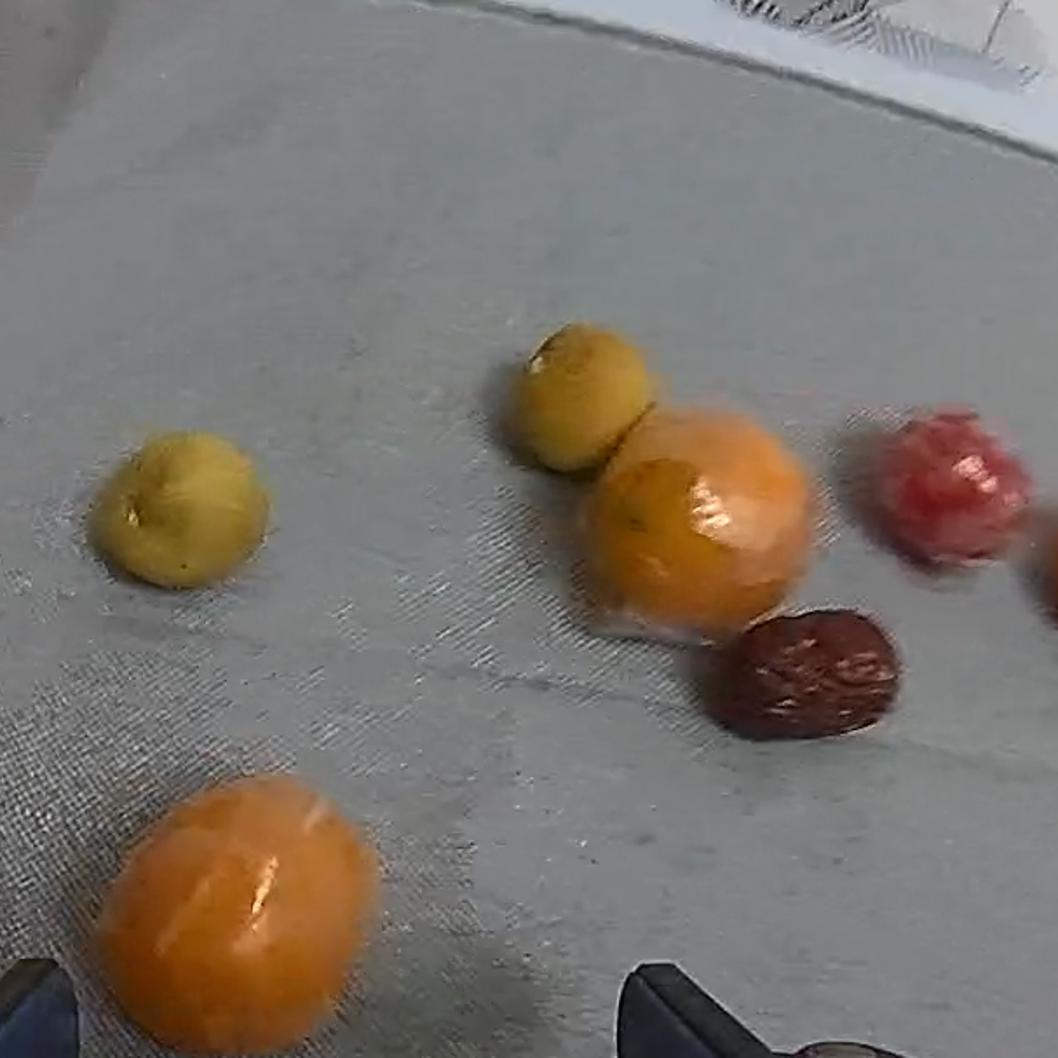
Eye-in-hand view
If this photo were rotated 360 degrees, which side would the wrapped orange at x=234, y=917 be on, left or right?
Left
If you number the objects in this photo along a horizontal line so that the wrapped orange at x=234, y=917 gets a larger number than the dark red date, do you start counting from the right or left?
Right
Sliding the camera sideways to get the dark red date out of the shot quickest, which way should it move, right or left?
Left
